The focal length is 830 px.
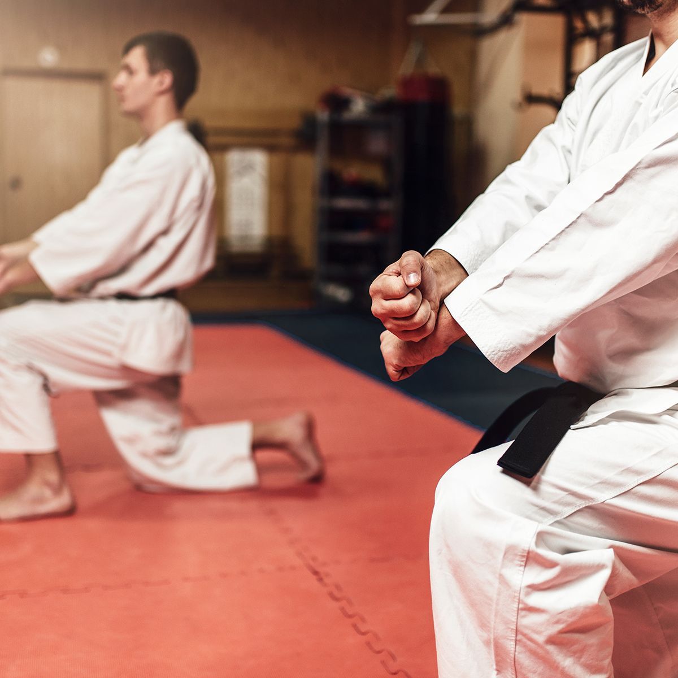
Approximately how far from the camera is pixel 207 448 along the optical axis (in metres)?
2.83

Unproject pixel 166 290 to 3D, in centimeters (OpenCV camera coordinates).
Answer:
(-57, -16, 273)

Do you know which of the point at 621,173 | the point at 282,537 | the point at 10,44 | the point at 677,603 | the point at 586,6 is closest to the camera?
the point at 621,173

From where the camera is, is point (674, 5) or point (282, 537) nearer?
point (674, 5)

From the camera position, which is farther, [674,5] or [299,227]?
[299,227]

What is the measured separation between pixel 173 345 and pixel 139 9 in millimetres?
6580

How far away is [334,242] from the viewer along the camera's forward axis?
8.52m

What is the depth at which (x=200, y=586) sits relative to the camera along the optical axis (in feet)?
6.91

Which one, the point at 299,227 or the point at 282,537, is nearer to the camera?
the point at 282,537

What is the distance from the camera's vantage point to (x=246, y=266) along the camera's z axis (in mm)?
8695

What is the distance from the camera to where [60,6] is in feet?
26.1

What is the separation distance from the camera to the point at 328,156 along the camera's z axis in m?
8.95

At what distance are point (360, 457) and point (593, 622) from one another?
2.23 meters

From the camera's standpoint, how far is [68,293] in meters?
3.07

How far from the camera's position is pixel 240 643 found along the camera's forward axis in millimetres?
1808

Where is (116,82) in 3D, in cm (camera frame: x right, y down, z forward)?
(-77, -88, 287)

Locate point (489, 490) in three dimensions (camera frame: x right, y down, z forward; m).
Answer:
(0.21, 0.21, 1.17)

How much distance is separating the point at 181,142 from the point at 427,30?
262 inches

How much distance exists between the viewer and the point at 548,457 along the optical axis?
119 cm

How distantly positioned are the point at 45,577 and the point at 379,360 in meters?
3.57

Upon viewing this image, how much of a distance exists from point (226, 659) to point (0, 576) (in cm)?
72

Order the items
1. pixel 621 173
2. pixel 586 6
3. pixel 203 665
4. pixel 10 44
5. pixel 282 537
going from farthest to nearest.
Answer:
1. pixel 10 44
2. pixel 586 6
3. pixel 282 537
4. pixel 203 665
5. pixel 621 173

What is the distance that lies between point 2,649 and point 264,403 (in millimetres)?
2543
